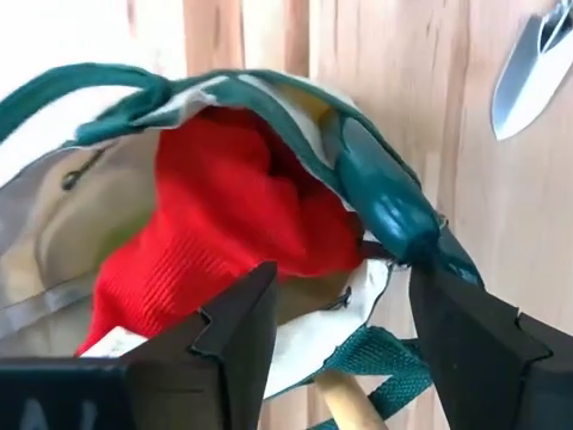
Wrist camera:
- finger alignment to the red cloth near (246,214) (m; count right and down as positive): -0.033, -0.008
